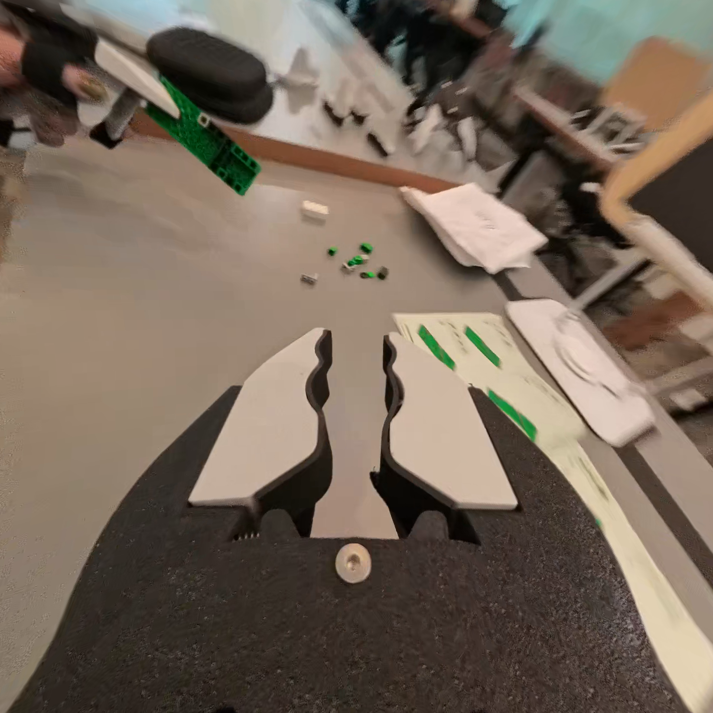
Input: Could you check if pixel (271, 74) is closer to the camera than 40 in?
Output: Yes.
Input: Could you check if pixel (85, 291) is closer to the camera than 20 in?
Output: Yes.
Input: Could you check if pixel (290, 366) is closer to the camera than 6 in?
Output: Yes.
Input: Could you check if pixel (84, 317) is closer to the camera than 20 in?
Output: Yes.
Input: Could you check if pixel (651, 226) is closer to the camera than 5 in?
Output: No.
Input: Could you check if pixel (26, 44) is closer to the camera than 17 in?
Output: Yes.
